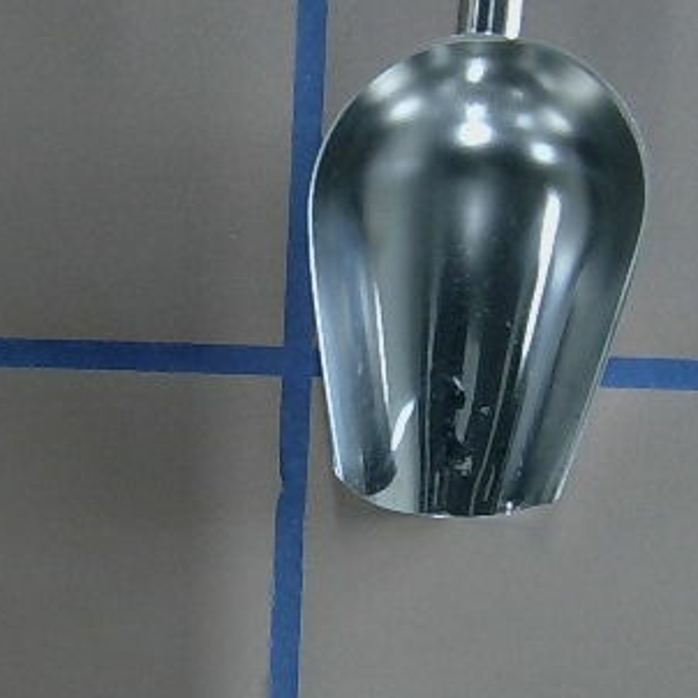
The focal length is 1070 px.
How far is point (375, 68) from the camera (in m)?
0.35
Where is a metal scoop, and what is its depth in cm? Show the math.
Pixel: (477, 266)
Endpoints: (313, 184), (645, 184)
Size in pixels = 645 − 313 = 332 px
Actual size ≈ 9.5 cm
Distance = focal length × actual size ÷ size in pixels = 1070 × 9.5 ÷ 332 = 30.6 cm
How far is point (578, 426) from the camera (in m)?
0.33
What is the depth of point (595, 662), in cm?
35.0
